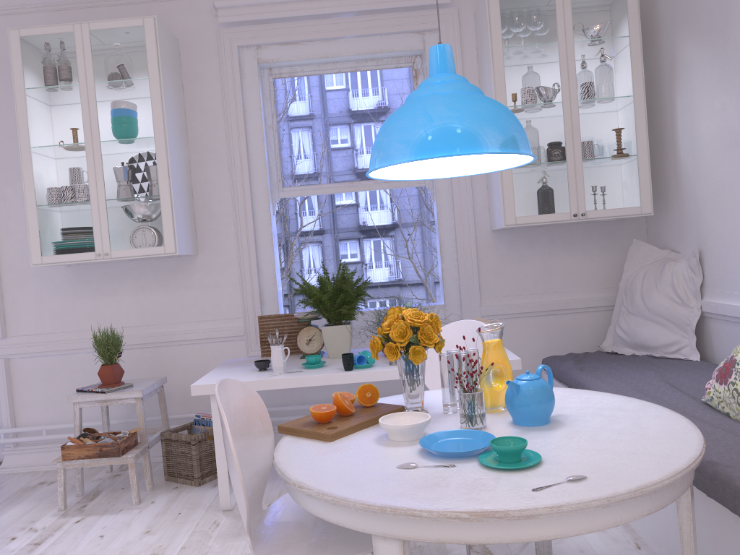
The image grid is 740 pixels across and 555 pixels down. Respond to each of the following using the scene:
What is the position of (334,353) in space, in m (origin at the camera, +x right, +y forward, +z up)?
(-0.19, 3.36, -0.40)

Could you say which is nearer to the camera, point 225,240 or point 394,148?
point 394,148

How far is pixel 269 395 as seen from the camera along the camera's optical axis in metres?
3.95

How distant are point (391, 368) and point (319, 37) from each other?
2132mm

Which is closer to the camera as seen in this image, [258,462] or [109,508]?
[258,462]

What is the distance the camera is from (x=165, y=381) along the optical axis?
3731 mm

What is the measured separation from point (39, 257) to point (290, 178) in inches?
59.6

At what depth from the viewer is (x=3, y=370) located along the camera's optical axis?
3.94 metres

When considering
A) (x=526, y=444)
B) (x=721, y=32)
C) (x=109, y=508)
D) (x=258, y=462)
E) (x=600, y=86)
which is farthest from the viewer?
(x=600, y=86)

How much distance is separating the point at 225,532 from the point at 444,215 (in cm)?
218

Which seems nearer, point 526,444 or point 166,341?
point 526,444

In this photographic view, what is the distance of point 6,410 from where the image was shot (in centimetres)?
395

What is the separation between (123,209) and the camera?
3.53 meters

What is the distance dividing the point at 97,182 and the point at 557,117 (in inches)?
100

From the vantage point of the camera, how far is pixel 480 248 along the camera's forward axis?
391 centimetres

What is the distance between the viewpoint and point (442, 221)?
3.94 meters

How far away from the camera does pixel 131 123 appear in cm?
351

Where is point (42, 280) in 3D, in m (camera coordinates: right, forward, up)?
(-2.01, 3.94, -0.02)

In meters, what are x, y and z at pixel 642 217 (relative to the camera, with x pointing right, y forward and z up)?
(1.66, 3.89, 0.36)

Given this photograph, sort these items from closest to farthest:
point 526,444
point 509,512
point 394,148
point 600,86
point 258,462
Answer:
point 509,512 → point 526,444 → point 258,462 → point 394,148 → point 600,86

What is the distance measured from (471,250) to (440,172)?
60.3 inches

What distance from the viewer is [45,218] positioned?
353 cm

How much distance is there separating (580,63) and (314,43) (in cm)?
156
